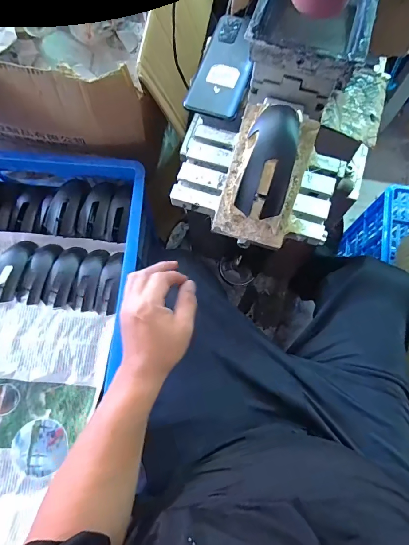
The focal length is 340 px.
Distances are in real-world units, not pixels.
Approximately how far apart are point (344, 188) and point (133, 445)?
1.409 feet

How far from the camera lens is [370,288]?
55.8cm

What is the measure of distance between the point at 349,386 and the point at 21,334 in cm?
54.2

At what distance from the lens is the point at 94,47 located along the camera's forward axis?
2.238ft

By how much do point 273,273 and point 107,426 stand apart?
0.761 m

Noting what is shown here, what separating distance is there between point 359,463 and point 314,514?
0.119m

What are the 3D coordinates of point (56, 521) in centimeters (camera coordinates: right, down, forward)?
(-15.0, 25.2, 34.2)

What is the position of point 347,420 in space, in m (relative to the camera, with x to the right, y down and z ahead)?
(0.204, 0.212, 0.482)

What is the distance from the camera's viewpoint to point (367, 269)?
57.0 cm

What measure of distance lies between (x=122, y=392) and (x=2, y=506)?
0.335 meters

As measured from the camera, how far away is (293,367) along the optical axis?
51.6cm

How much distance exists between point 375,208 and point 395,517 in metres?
0.770

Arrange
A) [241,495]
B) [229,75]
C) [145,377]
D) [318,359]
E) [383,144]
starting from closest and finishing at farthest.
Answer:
[241,495] < [145,377] < [229,75] < [318,359] < [383,144]

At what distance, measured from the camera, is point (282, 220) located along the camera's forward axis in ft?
1.310

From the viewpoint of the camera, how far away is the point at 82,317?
593 mm

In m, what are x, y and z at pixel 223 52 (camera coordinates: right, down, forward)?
(0.026, -0.302, 0.461)

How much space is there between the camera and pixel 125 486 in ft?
1.295

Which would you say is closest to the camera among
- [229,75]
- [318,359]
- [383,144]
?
[229,75]

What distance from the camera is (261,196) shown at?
1.194ft

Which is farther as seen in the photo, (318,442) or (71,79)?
(71,79)

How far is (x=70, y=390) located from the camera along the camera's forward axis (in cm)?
57.0

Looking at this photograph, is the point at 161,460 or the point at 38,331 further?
the point at 38,331

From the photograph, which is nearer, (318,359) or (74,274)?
(318,359)
